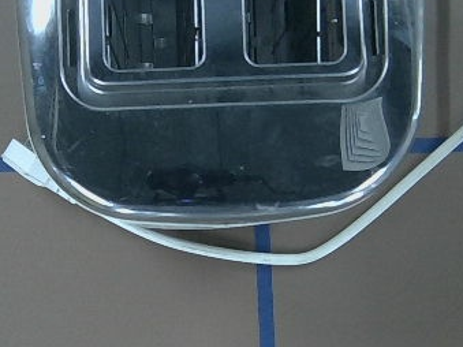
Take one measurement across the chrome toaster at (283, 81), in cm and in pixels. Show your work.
Physical span ≈ 14.5 cm
Endpoints: (23, 81), (424, 81)
Span in pixels = 424 − 23 = 401 px
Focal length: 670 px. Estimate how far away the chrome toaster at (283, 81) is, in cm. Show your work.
Distance = focal length × physical span / span in pixels = 670 × 14.5 / 401 = 24.2 cm
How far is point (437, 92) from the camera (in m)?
0.434
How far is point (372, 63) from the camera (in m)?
0.241
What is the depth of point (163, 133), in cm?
23.8
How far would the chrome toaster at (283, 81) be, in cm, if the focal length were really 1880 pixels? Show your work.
Distance = focal length × physical span / span in pixels = 1880 × 14.5 / 401 = 68.0 cm
